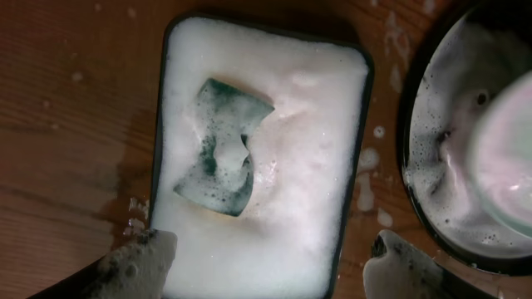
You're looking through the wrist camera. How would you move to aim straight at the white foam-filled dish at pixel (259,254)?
left 9 millimeters / down 138 millimeters
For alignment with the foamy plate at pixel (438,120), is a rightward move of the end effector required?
yes
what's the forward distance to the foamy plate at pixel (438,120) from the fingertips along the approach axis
218 millimeters
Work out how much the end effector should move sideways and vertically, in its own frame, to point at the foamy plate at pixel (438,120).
right 192 millimeters / down 31 millimeters
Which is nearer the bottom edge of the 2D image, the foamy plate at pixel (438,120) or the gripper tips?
the gripper tips
